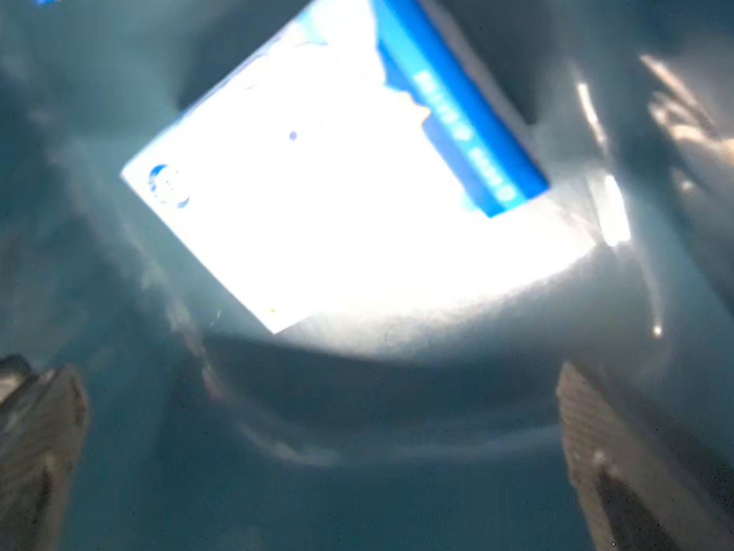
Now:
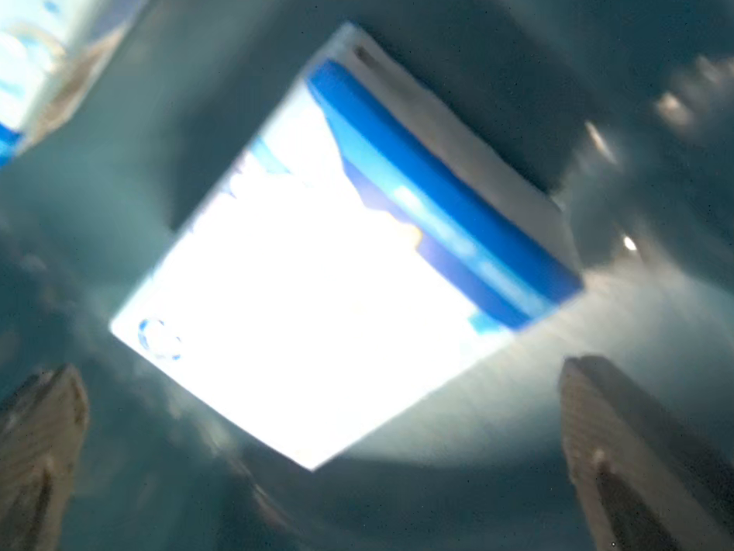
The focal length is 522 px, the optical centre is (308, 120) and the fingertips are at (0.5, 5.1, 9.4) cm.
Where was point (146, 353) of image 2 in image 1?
[151, 200]
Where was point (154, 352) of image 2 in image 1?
[161, 198]
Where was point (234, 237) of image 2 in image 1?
[262, 99]
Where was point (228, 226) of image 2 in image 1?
[259, 87]
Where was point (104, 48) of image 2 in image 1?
out of view
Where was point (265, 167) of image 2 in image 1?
[305, 37]
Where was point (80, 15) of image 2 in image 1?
out of view
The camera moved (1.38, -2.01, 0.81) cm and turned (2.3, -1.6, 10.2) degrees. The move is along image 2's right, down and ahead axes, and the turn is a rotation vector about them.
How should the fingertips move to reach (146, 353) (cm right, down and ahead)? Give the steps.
In image 1: (151, 200)
Lens distortion: small, but non-square pixels can throw off triangulation
Depth by eye ≈ 11.9 cm
Right of the camera ≈ -3.7 cm
Down from the camera ≈ 5.0 cm
From the fingertips = (right, down, depth) - fingertips = (-3.7, 5.0, 11.9) - (0.5, 5.1, 9.4) = (-4.2, -0.1, 2.5) cm
Between the fingers? no
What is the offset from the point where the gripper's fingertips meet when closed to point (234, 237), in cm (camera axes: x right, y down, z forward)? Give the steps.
In image 1: (262, 99)
Lens distortion: small
Without the rotation = (262, 99) rotated by (-2.3, 1.6, -10.2) degrees = (275, 127)
Disparity in y = 127 - 237 = -110 px
Pixels from centre = 127 - 120 = 7 px
Depth = (focal length * move down - pixels from centre * move ahead) / disparity = (522 * (-2.01) - 7 * 0.81) / (-110) = (-1049.22 - 5.67) / (-110) = -1054.89 / (-110) = 9.6 cm
Right of the camera ≈ -1.4 cm
Down from the camera ≈ 2.0 cm
From the fingertips = (right, down, depth) - fingertips = (-1.4, 2.0, 9.6) - (0.5, 5.1, 9.4) = (-1.9, -3.1, 0.2) cm
Between the fingers? no
